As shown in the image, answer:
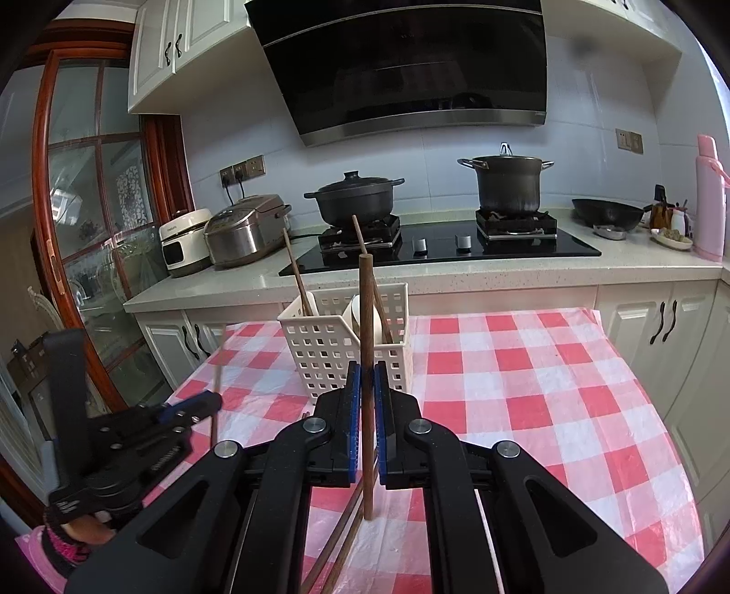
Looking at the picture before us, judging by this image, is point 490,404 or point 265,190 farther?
point 265,190

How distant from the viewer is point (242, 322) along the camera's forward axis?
2.296ft

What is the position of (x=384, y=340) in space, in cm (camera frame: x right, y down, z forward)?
(2.4, 5.4, 34.6)

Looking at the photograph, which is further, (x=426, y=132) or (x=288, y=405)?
(x=426, y=132)

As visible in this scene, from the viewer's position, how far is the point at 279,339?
1.915 ft

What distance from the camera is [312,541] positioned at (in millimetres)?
191

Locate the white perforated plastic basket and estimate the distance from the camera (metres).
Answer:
(328, 347), 0.327 metres

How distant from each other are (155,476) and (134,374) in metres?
1.519

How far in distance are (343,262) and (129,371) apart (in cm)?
131.3

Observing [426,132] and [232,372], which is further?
[426,132]

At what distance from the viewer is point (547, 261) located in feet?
1.635

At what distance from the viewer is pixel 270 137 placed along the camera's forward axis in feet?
3.387

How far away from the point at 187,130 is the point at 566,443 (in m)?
1.772

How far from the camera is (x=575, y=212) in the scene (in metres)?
0.864

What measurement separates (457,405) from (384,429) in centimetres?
29.9

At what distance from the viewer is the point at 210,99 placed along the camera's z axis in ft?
3.207

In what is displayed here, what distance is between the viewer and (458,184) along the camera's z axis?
97.4 cm

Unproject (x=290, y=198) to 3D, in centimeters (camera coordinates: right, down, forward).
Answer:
(-32.0, -42.7, 113.5)
